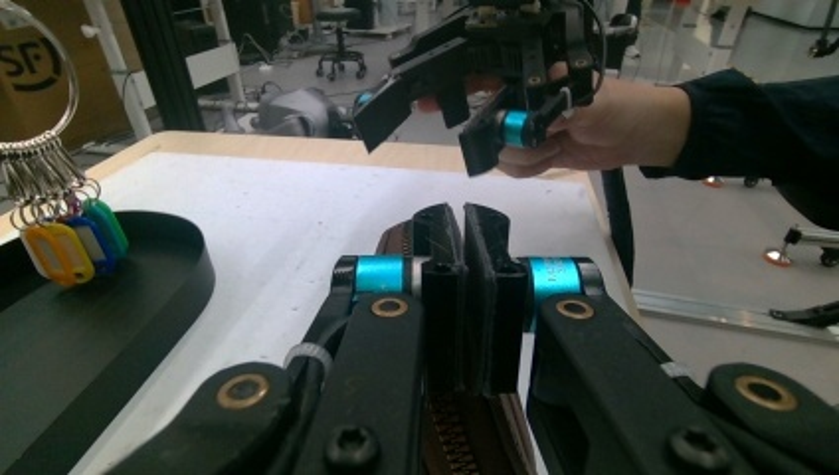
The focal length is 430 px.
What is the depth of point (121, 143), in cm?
211.8
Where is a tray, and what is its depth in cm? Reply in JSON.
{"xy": [149, 297], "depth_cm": 29.8}
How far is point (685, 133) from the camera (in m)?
0.283
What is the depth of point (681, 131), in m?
0.283
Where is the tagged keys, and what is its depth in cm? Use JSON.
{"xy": [70, 242], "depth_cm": 27.9}
